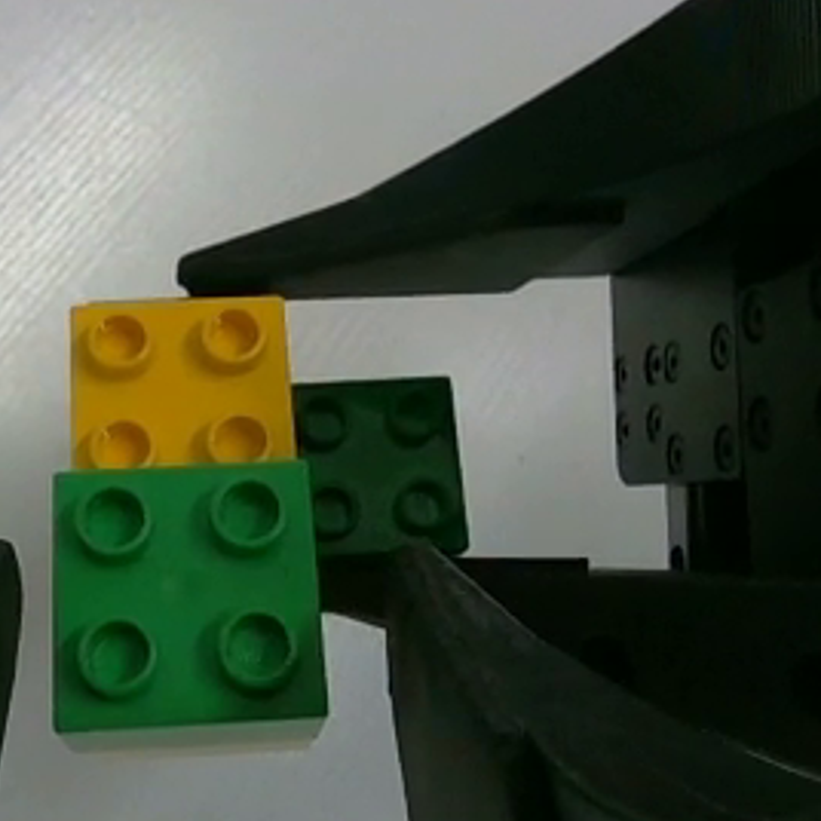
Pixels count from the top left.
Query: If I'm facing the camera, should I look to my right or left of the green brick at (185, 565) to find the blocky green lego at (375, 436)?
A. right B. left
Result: B
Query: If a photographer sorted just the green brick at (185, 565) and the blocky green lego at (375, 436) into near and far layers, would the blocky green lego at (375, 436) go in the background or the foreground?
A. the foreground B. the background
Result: B
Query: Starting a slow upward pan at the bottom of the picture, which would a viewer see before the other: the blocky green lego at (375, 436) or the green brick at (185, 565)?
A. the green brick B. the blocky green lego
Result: A
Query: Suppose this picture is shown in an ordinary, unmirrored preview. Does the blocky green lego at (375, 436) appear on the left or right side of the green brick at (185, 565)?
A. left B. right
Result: B
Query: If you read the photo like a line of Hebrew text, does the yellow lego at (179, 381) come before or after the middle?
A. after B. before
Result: A
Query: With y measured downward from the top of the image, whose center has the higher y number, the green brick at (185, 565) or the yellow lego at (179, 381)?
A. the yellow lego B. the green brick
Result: B
